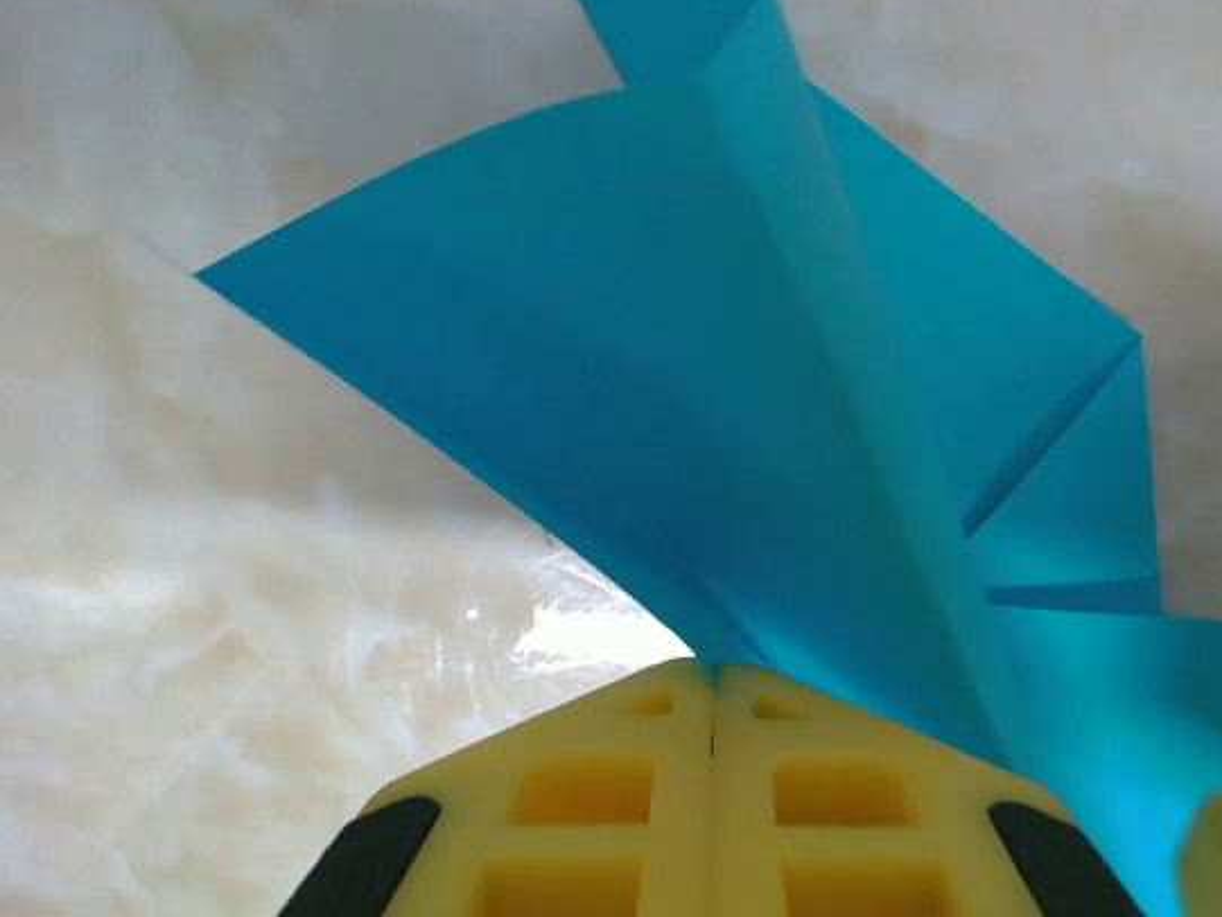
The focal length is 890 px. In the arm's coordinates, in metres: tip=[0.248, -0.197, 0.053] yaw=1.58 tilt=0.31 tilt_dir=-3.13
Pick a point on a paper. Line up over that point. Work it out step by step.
Paper: at (746, 400)
Where the gripper would land: (715, 564)
Gap right in the picture ≈ 0.003 m
Gap up in the picture ≈ 0.028 m
Picture right, in the arm's axes = (cos(yaw), sin(yaw)) = (cos(1.58), sin(1.58)) = (-0.009, 1.000)
Picture up, in the arm's axes = (-sin(yaw), cos(yaw)) = (-1.000, -0.009)
Move = gap right * picture right + gap up * picture up = 0.003 * (-0.009, 1.000) + 0.028 * (-1.000, -0.009) = (-0.028, 0.003) m
Target = tip + move = (0.248, -0.197) + (-0.028, 0.003) = (0.220, -0.194) m
Length of the move = sqrt((-0.028)^2 + 0.003^2) = 0.028 m
Lined up before the move (within 0.02 m)? 0.028 >= 0.02, so no
